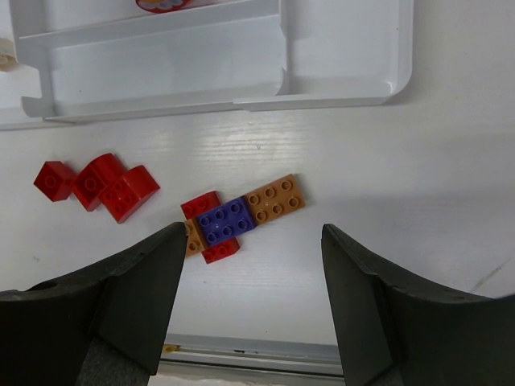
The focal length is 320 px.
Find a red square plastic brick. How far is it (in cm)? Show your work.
Position in the image: (54, 180)
Edge pixels: (39, 172), (70, 189)
Size in the image = √((70 - 39)² + (189 - 172)²) = 35 px
True size ≈ 3.7 cm
Distance = focal length · true size / size in the image = 320 · 3.7 / 35 = 33.8 cm
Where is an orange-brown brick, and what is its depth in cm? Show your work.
Position in the image: (278, 199)
Edge pixels: (250, 211), (299, 189)
Size in the image = √((299 - 250)² + (211 - 189)²) = 54 px
True size ≈ 4.8 cm
Distance = focal length · true size / size in the image = 320 · 4.8 / 54 = 28.4 cm
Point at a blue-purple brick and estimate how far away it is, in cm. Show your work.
Position in the image: (229, 220)
Edge pixels: (202, 232), (249, 211)
Size in the image = √((249 - 202)² + (232 - 211)²) = 51 px
True size ≈ 4.8 cm
Distance = focal length · true size / size in the image = 320 · 4.8 / 51 = 30.1 cm
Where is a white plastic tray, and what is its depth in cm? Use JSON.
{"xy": [247, 54], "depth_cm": 28.7}
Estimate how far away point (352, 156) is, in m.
0.279
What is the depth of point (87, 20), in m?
0.320
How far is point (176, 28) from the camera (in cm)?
29.9
